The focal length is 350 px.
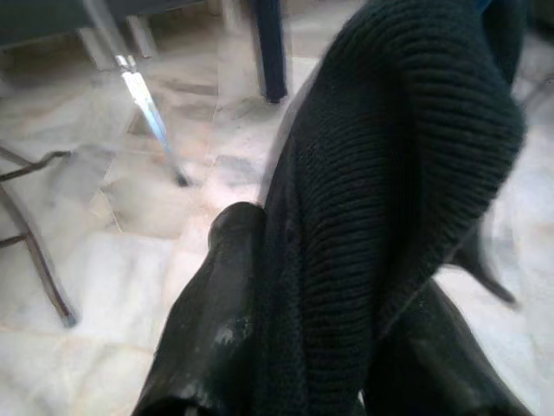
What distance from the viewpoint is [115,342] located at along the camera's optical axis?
2.538 ft

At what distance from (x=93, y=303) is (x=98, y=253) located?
5.29 inches

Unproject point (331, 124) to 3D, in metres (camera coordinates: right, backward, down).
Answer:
(0.010, -0.061, -0.015)

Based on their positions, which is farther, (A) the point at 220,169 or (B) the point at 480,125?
(A) the point at 220,169

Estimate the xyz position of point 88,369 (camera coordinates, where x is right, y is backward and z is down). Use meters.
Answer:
(-0.405, -0.746, 0.340)

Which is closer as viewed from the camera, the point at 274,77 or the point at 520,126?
the point at 520,126

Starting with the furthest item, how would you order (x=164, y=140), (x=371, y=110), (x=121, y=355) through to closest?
(x=164, y=140)
(x=121, y=355)
(x=371, y=110)

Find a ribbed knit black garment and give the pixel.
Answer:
(389, 174)

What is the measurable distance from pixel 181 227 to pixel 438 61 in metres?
0.913

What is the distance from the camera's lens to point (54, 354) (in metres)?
0.767

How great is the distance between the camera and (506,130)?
0.069 meters

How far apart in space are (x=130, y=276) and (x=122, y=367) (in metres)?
0.208

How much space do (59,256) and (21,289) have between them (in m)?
0.109

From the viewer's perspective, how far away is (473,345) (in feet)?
0.215

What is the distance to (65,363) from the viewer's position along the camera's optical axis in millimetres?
756

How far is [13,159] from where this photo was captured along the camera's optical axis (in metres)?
0.796

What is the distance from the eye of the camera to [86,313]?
0.811 meters

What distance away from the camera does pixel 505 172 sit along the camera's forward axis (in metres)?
0.071
